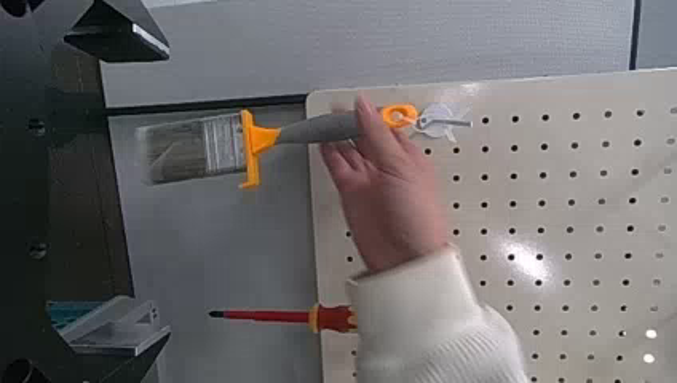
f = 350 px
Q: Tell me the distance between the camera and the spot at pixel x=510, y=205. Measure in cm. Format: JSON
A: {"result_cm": 36.0}
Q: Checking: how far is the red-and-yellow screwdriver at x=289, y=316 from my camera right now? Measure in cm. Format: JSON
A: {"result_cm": 31.9}
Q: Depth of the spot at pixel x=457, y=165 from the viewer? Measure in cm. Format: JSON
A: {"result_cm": 35.9}
